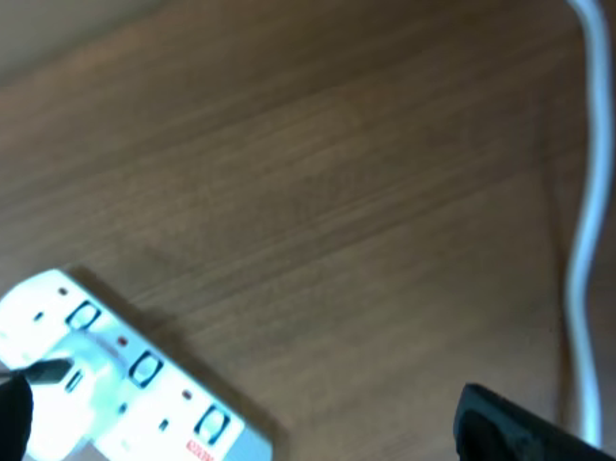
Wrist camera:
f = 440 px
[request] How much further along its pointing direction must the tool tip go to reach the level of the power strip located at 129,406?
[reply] Around 0.133 meters to go.
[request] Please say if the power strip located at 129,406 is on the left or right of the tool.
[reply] I'd say left.
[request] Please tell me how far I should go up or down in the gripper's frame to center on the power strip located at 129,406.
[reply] Target offset 0.134 meters down.
